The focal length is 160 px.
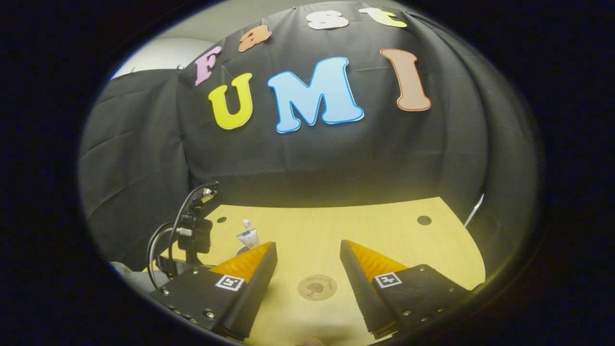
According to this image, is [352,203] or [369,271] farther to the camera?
[352,203]

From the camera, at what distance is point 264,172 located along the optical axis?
0.73m

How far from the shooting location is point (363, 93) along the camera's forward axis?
452 mm

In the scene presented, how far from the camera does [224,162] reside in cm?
79.8

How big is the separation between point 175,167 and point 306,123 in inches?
39.48

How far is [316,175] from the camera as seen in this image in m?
0.65

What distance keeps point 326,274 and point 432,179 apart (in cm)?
56.4

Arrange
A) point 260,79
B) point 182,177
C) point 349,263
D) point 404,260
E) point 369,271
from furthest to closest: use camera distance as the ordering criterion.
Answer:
point 182,177 → point 260,79 → point 404,260 → point 349,263 → point 369,271

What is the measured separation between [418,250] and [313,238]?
0.35 m

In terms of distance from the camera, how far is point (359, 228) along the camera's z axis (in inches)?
19.29

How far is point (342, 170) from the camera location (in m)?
0.60

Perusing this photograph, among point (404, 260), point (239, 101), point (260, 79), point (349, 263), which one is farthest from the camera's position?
point (239, 101)

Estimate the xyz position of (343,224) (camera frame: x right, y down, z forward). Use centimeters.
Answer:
(12.9, 19.5, 53.4)

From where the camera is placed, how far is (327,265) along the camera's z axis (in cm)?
36.3

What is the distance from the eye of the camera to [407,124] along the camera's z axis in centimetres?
44.4

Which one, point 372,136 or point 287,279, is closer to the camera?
point 287,279

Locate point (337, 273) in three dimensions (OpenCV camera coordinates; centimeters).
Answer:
(7.6, 28.7, 32.7)

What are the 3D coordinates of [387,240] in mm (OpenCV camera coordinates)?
(248, 223, 397)

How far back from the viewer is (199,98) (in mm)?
693

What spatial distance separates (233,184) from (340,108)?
0.72 m

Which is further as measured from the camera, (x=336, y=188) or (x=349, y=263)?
(x=336, y=188)

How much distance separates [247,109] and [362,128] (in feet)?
1.79

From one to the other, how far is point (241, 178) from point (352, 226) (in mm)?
625
